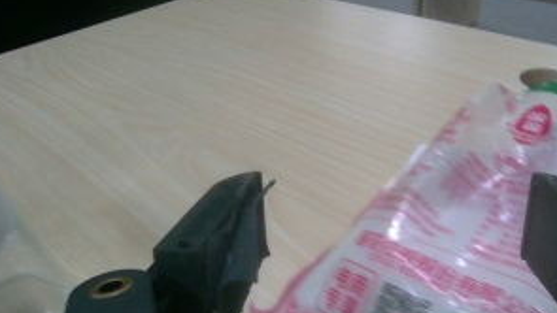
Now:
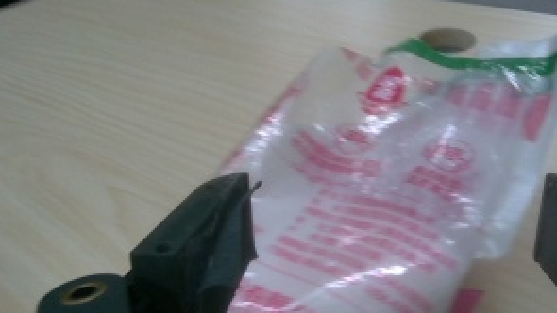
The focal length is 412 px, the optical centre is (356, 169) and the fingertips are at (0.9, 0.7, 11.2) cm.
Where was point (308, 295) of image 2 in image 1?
[516, 288]
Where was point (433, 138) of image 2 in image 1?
out of view
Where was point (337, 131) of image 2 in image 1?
[496, 155]
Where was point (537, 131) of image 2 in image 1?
out of view
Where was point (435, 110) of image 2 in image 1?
out of view
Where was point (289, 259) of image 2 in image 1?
[487, 258]
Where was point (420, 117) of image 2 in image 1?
out of view
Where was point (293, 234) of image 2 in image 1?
[483, 239]
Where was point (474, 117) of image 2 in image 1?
out of view
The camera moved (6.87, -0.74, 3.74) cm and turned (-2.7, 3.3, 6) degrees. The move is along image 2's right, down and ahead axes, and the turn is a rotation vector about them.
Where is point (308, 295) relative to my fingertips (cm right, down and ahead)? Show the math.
Same point in image 1: (516, 288)
Lens distortion: small
Corrected for the turn = (516, 288) rotated by (2.7, -3.3, -6) degrees = (498, 250)
Shift in x = 498 - 308 = 190 px
Pixels from centre = 498 - 356 = 142 px
Depth = (focal length * move right - pixels from centre * move ahead) / shift = (412 * 6.87 - 142 * 3.74) / 190 = (2830.44 - 531.08) / 190 = 2299.36 / 190 = 12.1 cm
Right of the camera = (x - centre x) * depth / focal length = (308 - 356) * 12.1 / 412 = -1.4 cm
Down from the camera = (y - centre y) * depth / focal length = (295 - 169) * 12.1 / 412 = 3.7 cm
Offset = (right, down, depth) - fingertips = (-1.4, 3.7, 12.1) - (0.9, 0.7, 11.2) = (-2.3, 3.0, 0.9) cm
Is that point where the fingertips would close? no
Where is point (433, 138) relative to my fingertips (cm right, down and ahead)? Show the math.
Same point in image 1: out of view, so can't triangulate
Depth ≈ 16.7 cm
Right of the camera = (x - centre x) * depth / focal length = (433 - 356) * 16.7 / 412 = 3.1 cm
Down from the camera = (y - centre y) * depth / focal length = (138 - 169) * 16.7 / 412 = -1.3 cm
Offset = (right, down, depth) - fingertips = (3.1, -1.3, 16.7) - (0.9, 0.7, 11.2) = (2.2, -2.0, 5.5) cm
Is that point where the fingertips would close? no
